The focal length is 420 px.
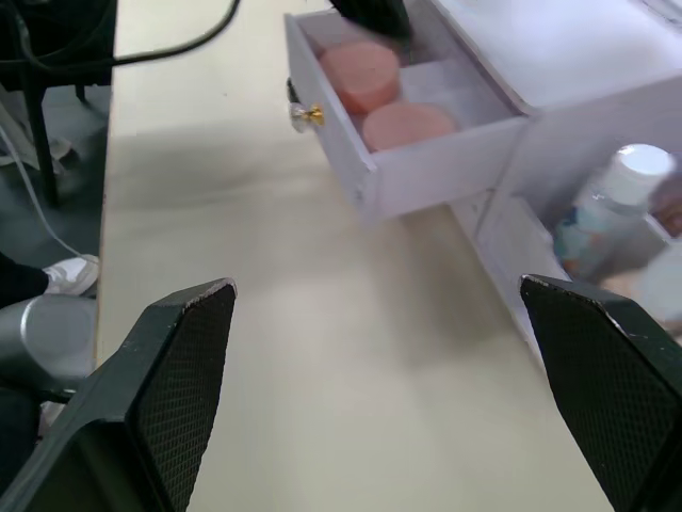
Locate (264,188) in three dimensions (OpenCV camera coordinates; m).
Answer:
(-0.063, -0.051, 0.326)

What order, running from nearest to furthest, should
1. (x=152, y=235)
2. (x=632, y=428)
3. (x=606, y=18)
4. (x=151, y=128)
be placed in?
(x=632, y=428)
(x=606, y=18)
(x=152, y=235)
(x=151, y=128)

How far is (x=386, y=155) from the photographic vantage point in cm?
19.0

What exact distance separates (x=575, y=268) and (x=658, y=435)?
0.189m

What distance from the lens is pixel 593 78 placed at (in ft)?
0.701

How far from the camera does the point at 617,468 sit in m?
0.068

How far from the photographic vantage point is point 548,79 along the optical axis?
8.44 inches

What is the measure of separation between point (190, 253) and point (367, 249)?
0.125 m

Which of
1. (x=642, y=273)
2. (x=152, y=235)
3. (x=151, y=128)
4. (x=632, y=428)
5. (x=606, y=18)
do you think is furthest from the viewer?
(x=151, y=128)

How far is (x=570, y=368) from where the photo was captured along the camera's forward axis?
0.270 feet

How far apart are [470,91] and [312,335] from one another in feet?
0.575

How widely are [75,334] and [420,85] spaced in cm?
38.1

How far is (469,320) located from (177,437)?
0.227 meters

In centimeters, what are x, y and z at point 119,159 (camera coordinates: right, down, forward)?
(-18.8, -7.8, 34.3)

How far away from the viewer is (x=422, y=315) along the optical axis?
26.9cm

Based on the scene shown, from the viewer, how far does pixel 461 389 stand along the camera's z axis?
24.2 cm

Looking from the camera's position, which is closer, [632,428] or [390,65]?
[632,428]

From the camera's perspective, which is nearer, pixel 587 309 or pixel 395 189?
pixel 587 309

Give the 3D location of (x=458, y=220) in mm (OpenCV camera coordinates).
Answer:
(81, -24, 299)

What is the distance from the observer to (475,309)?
0.271 meters

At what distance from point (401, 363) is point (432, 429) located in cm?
4.0

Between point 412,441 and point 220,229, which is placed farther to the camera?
point 220,229

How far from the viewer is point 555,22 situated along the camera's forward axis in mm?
247
